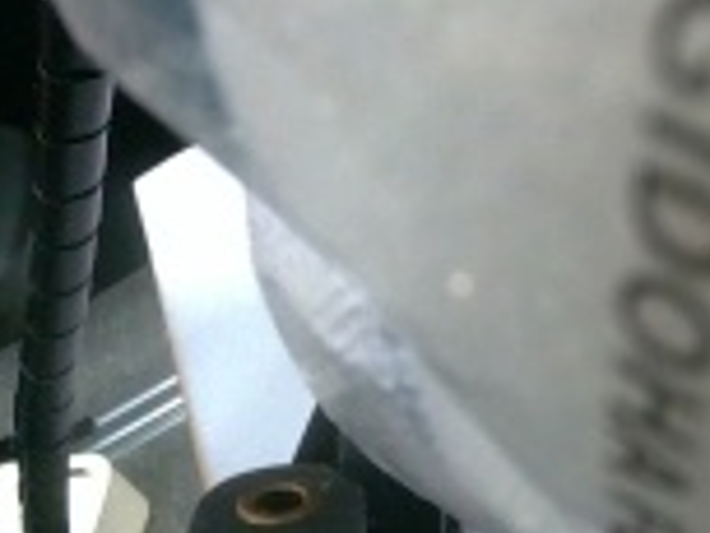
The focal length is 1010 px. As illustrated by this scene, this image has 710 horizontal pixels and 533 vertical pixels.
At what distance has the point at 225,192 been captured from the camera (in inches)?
14.85

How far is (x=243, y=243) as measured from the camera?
35.5 centimetres

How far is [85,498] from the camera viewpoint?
1168mm

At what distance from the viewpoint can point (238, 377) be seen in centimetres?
31.3

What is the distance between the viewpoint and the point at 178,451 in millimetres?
1265

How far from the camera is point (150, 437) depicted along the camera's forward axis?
130.2 cm

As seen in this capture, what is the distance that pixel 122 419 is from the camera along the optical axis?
51.86 inches

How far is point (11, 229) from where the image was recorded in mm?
258

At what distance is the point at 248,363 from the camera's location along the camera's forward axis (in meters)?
0.32
